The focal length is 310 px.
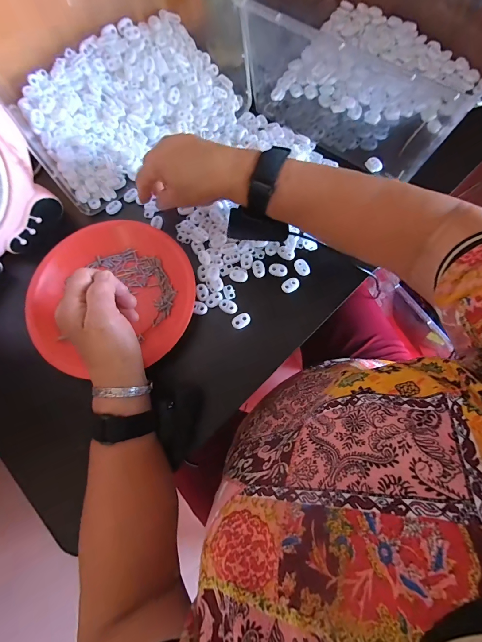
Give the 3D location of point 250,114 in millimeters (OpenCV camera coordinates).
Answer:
(13, -306, 467)

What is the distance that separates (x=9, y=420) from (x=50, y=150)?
0.345 meters

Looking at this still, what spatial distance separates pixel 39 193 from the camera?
1.298 ft

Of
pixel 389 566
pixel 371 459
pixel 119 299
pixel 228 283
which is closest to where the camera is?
pixel 389 566

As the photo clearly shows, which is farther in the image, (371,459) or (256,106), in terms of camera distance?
(256,106)

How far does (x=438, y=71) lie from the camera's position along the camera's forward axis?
1.531 ft

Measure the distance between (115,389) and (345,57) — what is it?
1.863 feet

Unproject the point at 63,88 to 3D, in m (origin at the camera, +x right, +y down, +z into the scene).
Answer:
(-0.233, -0.305, 0.412)

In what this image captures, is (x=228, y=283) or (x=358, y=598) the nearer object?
(x=358, y=598)

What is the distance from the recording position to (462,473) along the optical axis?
164mm

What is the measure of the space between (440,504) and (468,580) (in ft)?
0.109

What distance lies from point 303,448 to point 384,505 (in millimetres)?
73

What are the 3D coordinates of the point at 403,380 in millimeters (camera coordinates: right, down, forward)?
(123, 46, 238)

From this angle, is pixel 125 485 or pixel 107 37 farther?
pixel 107 37

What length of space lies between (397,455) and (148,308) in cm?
30.5

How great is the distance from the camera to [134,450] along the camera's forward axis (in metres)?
0.294

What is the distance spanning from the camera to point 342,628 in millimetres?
157

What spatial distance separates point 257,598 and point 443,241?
30.4cm

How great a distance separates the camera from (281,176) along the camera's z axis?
12.06 inches

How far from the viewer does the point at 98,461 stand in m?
0.283

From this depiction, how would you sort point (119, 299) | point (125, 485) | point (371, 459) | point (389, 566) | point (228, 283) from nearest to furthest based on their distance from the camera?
point (389, 566)
point (371, 459)
point (125, 485)
point (119, 299)
point (228, 283)

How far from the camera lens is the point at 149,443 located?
0.303m

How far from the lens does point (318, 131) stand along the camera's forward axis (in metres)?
0.451
